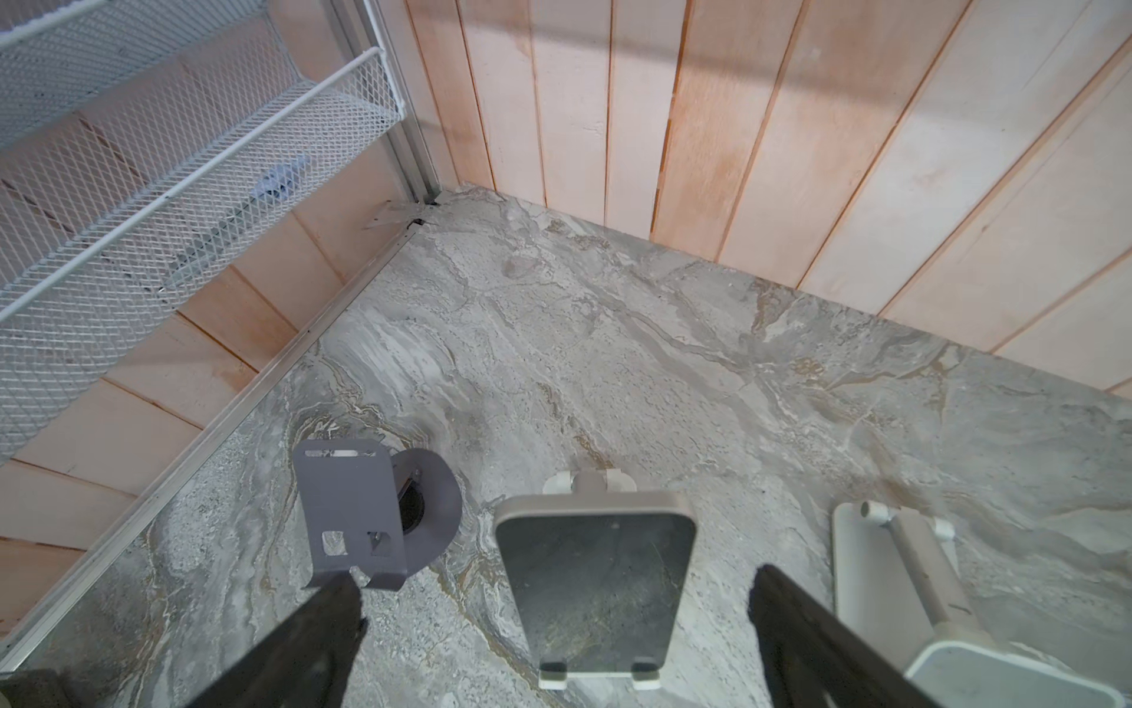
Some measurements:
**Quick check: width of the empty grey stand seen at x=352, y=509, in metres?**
0.098 metres

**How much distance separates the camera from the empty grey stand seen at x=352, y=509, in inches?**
9.0 inches

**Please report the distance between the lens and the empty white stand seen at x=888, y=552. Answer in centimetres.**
25.0 centimetres

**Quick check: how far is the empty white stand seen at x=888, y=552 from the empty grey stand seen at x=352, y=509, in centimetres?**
32.9 centimetres

